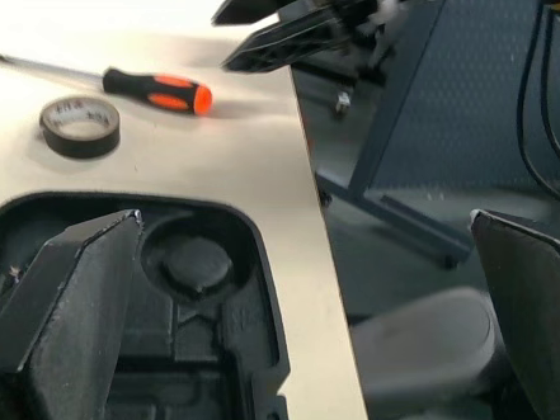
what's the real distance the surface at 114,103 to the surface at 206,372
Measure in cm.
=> around 23.0 cm
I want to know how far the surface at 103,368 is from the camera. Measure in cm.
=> around 8.1 cm
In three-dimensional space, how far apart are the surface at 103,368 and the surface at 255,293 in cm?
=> around 16.6 cm
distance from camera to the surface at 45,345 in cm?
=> around 6.1 cm
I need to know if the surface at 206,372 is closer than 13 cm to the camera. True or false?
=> false
